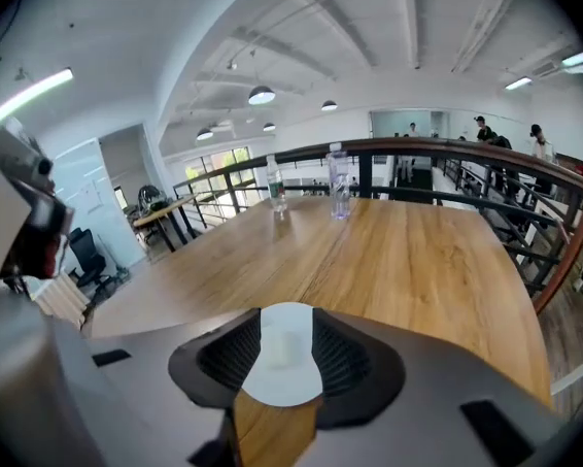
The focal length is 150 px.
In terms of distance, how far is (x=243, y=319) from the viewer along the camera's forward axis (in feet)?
0.268

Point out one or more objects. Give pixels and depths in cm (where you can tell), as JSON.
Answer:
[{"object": "railing", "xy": [421, 146], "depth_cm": 46.4}, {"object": "plate", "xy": [289, 385]}]

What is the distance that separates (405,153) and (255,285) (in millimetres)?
736

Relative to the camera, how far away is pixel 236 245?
18.76 inches

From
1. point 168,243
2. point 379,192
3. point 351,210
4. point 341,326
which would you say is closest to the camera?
point 341,326

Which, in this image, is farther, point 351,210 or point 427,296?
point 351,210

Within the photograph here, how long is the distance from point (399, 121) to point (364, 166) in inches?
228.00

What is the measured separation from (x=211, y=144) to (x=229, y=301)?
6.090 meters

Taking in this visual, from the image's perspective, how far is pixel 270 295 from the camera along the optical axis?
0.932ft

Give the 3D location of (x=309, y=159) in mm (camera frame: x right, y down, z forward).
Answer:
(101, -412, 818)

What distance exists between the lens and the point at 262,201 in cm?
83.7

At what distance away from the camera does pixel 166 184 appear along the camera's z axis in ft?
7.791

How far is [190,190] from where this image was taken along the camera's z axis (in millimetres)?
2225

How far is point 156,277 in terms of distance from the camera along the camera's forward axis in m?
0.395

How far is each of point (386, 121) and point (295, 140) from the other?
3537 mm

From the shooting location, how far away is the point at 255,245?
0.453 metres

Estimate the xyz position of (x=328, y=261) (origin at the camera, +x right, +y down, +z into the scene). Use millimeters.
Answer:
(80, 61, 335)

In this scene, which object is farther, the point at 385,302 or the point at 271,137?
the point at 271,137
